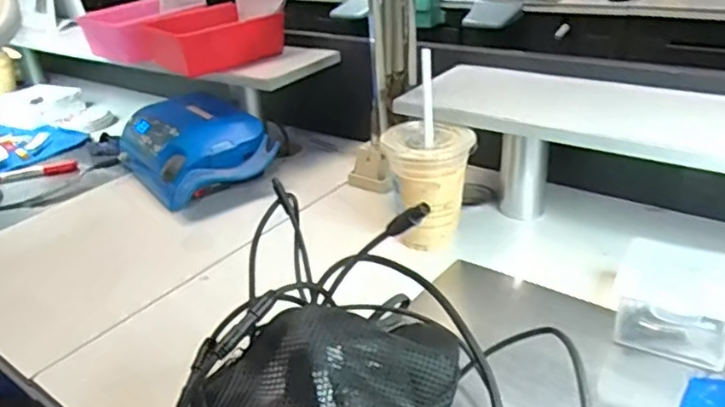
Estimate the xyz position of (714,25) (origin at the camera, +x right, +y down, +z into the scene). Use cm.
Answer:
(81.9, -41.5, 151.2)

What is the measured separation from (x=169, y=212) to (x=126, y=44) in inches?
11.47

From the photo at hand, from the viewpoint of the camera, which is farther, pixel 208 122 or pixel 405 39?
pixel 208 122

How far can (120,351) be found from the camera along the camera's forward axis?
0.57 metres

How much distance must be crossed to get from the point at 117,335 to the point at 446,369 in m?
0.33

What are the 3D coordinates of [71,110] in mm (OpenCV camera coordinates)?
(-522, -167, 1079)

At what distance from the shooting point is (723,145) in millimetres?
667

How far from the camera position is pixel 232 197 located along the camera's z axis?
2.652 ft

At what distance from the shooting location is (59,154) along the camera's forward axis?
36.70 inches

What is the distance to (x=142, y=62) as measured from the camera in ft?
3.04

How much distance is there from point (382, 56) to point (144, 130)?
0.37m

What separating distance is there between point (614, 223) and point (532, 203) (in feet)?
0.34

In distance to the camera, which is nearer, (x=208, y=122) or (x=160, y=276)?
(x=160, y=276)

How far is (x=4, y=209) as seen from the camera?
76.6 cm

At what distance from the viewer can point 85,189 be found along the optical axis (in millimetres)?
839

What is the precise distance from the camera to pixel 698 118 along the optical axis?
68.3cm

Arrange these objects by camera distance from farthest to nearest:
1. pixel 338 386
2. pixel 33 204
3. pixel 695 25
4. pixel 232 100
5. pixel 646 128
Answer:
1. pixel 695 25
2. pixel 232 100
3. pixel 33 204
4. pixel 646 128
5. pixel 338 386

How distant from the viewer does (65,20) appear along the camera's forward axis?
1143mm

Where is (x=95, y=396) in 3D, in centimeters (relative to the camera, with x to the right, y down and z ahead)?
(-24.0, 17.4, 54.3)

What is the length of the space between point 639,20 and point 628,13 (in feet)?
0.11

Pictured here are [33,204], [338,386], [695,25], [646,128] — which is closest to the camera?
[338,386]

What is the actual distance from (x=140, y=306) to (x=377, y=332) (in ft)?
0.93

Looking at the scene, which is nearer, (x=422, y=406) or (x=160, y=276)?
(x=422, y=406)
